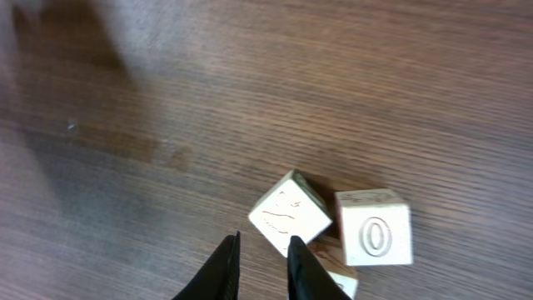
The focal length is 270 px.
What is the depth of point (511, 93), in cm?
13.7
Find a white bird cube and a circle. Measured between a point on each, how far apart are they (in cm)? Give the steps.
White bird cube: pixel (375, 212), depth ≈ 12.4 cm
Circle: pixel (375, 230), depth ≈ 12.5 cm
Offset in the image plane ≈ 0.9 cm
Depth offset = 12.5 - 12.4 = 0.1 cm
Straight-line distance = sqrt(offset in the image plane^2 + depth offset^2) = sqrt(0.9^2 + 0.1^2) = 0.9 cm
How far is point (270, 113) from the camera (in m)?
0.158
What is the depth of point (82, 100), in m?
0.177
